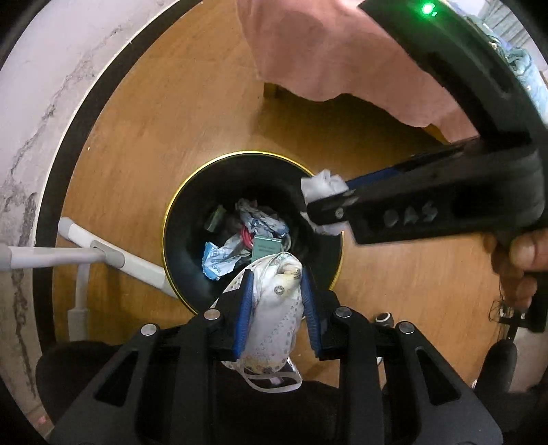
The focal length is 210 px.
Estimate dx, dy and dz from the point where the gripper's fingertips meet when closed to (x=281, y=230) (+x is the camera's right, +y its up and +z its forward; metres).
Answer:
(0.012, 0.018, 0.282)

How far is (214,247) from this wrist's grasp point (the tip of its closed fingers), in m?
0.274

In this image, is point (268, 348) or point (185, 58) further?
point (185, 58)

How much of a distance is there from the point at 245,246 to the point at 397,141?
562 mm

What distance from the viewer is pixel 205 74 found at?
52.3cm

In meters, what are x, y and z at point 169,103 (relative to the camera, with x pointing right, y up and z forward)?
(-0.318, 0.356, 0.502)

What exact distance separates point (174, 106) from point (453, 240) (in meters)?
1.012

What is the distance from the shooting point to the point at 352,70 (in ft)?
0.840

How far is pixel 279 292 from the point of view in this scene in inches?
4.20

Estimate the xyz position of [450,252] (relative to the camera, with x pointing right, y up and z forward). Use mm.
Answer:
(607, -103, 535)

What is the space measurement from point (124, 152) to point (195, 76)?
32.4 cm

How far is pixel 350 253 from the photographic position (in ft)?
1.608

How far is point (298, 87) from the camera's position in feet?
1.142

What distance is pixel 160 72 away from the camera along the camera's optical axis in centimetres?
50.4

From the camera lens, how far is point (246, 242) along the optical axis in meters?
0.411

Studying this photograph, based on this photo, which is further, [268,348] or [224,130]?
[224,130]

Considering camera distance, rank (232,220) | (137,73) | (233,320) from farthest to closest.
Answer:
(137,73) → (232,220) → (233,320)

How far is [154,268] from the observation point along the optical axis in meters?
0.445

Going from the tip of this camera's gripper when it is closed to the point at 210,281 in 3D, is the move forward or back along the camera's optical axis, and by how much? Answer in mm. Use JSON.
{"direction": "forward", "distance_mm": 221}

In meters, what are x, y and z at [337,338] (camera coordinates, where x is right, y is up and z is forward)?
(0.023, -0.042, 0.066)

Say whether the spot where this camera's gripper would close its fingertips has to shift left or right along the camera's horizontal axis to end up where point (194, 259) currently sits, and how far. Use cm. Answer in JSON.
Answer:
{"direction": "left", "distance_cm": 13.8}

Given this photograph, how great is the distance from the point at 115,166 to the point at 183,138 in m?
0.227

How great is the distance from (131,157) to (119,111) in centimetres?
21.2

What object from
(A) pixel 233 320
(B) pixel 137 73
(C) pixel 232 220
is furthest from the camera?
(B) pixel 137 73

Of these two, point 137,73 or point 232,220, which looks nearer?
point 232,220

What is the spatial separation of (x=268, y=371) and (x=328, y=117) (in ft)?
2.009

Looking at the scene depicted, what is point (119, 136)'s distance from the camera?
0.475 metres
